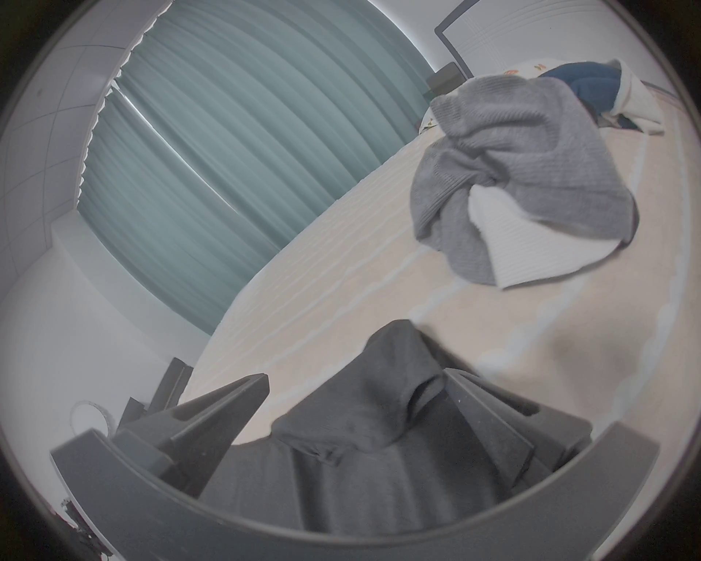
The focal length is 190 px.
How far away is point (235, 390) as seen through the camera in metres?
0.064

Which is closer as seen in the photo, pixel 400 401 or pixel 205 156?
pixel 400 401

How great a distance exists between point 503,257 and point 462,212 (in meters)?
0.062

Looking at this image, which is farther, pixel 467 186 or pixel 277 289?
pixel 277 289

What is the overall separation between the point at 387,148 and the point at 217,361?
4.751ft

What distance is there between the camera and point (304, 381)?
0.666 feet

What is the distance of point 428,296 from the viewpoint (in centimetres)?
16.9

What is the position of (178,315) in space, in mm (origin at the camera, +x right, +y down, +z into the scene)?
(-2085, 418, 1791)

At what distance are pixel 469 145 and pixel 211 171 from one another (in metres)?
1.581

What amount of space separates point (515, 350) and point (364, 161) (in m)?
1.329

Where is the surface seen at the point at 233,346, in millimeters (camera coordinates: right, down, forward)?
(-350, 198, 495)

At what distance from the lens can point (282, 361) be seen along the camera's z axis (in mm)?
265

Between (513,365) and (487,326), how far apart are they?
0.110 feet

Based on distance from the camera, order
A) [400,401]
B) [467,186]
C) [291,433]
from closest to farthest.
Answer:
[400,401] < [291,433] < [467,186]

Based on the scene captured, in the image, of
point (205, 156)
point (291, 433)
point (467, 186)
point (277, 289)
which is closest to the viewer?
point (291, 433)

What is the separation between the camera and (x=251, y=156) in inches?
40.99

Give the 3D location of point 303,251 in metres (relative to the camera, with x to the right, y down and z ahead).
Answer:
(-0.164, -0.104, 0.653)

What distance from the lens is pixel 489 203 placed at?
0.406 feet

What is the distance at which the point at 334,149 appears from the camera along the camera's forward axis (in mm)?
1071

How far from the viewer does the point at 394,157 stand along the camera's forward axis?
0.765 metres

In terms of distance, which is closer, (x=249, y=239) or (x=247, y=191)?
(x=247, y=191)

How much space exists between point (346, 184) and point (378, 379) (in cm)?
131.0

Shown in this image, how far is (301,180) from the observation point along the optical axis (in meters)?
1.172
